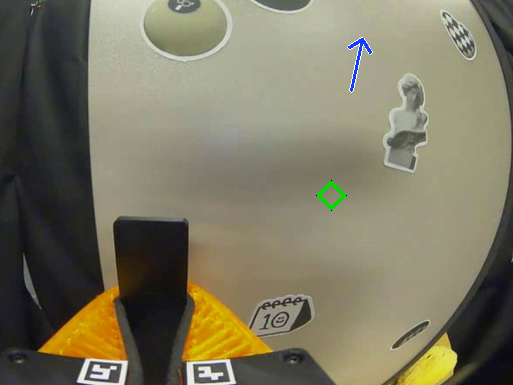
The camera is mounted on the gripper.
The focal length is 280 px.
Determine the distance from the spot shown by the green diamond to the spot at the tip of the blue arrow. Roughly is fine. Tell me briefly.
Around 9 centimeters, point to point.
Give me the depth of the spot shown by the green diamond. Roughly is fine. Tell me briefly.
About 14 centimeters.
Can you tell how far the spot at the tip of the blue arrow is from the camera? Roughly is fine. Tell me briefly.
The camera is 12 centimeters from the spot at the tip of the blue arrow.
